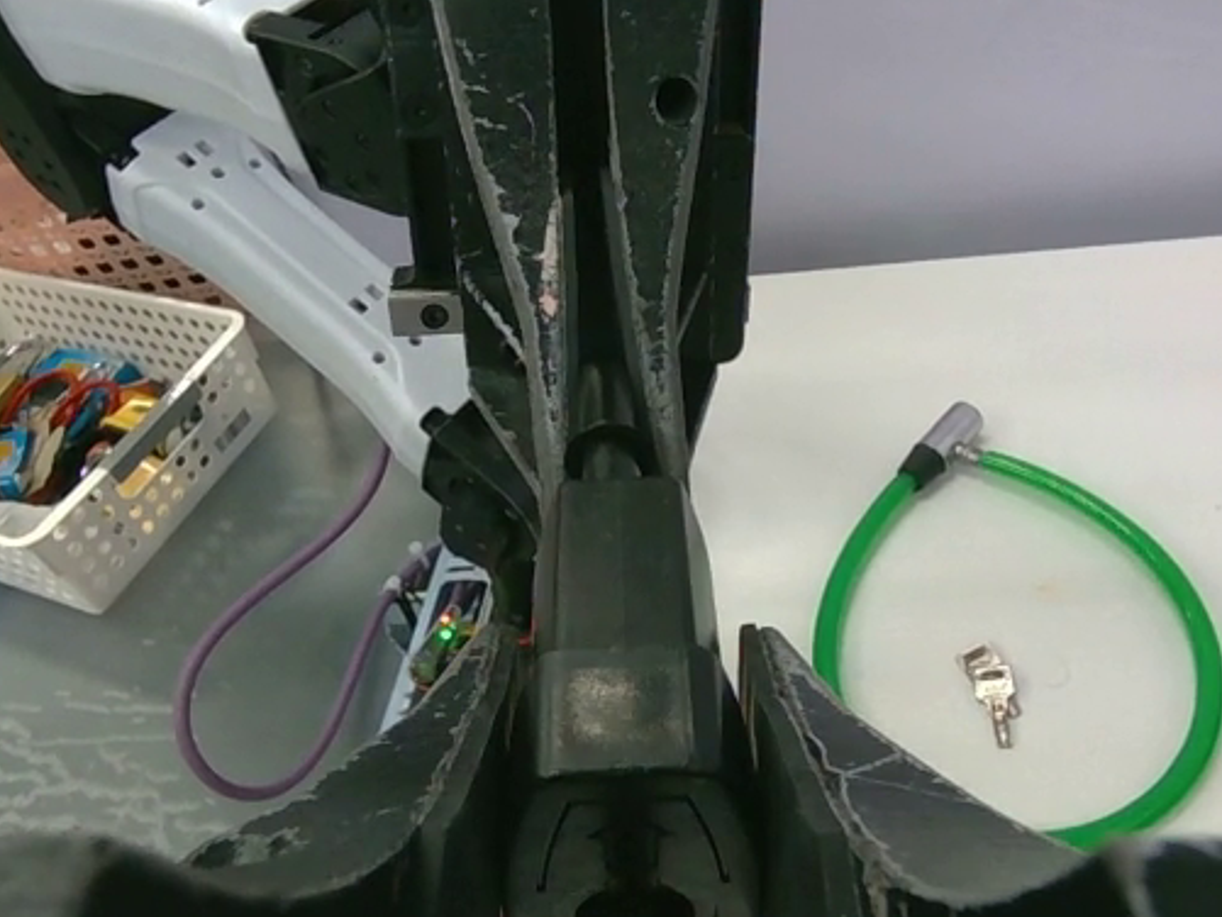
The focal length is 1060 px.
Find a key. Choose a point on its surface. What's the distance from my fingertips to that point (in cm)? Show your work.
Where the fingertips would meet: pixel (639, 647), depth ≈ 15.0 cm
Key: pixel (989, 671), depth ≈ 49.8 cm
Ahead = object depth - fingertip depth = 49.8 - 15.0 = 34.8 cm
Right of the fingertips ≈ 16.2 cm
Down from the fingertips ≈ 5.1 cm
Straight-line distance = sqrt(ahead^2 + right^2 + down^2) = sqrt(34.8^2 + 16.2^2 + 5.1^2) = 38.7 cm
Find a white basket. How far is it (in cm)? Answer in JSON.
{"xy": [71, 562], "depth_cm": 61.2}
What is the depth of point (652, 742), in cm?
10.4
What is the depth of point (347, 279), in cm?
47.2
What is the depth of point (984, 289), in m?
0.684
